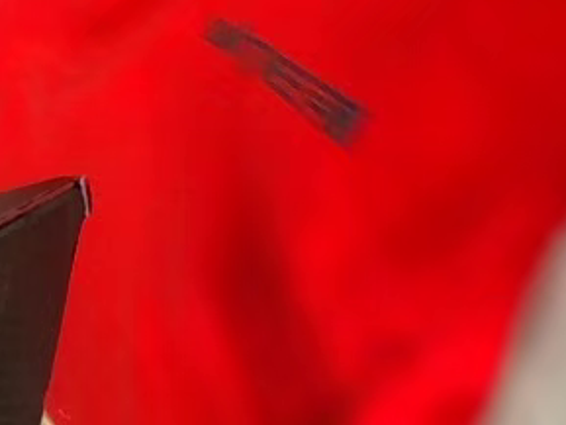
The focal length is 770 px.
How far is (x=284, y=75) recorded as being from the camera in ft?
0.497

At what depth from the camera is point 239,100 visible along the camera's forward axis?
0.159 meters

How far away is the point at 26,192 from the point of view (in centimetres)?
9.3

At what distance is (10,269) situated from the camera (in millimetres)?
78

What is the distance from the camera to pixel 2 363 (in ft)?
0.252

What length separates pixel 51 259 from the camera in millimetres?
92
